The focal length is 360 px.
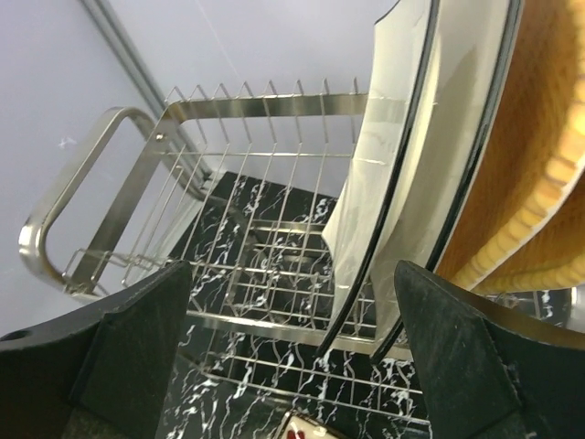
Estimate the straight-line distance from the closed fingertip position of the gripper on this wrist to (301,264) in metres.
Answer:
0.520

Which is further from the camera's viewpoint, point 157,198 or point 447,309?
point 157,198

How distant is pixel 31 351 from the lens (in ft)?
0.201

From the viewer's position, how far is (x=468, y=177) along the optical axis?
0.461ft

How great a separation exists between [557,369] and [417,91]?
11.3 cm

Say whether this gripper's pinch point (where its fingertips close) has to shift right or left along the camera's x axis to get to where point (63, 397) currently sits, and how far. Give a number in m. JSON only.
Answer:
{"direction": "left", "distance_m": 0.043}

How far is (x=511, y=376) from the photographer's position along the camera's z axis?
70 millimetres

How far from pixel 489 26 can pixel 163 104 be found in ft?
2.338

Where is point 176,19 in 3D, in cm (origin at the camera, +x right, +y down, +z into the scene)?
(-18.1, -31.0, 53.9)

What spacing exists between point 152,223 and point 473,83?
78.5 centimetres

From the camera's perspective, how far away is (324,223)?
2.394ft

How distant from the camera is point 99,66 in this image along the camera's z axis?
2.008 feet

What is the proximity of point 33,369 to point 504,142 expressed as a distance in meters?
0.203

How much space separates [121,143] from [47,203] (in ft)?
1.431

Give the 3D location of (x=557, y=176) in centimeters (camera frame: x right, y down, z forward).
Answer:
(8.9, -1.6, 12.1)

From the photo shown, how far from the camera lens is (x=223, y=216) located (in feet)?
2.537

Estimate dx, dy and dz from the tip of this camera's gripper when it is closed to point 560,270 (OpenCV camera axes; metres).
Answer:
(0.121, 0.002, 0.010)

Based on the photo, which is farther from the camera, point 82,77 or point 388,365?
point 82,77

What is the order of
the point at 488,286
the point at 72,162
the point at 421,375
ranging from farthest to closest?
the point at 72,162
the point at 488,286
the point at 421,375

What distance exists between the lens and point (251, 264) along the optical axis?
2.330 feet

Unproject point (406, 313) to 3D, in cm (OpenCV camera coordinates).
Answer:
(4.2, 3.4, 13.5)

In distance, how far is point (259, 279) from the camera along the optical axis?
68.8cm

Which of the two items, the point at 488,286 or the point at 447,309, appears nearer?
the point at 447,309

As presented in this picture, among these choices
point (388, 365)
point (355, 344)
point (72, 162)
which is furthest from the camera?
point (388, 365)

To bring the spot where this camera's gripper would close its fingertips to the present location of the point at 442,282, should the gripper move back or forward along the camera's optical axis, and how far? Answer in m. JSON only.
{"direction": "back", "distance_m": 0.035}

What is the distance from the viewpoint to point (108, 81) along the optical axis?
2.080 ft

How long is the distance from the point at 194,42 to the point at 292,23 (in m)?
0.190
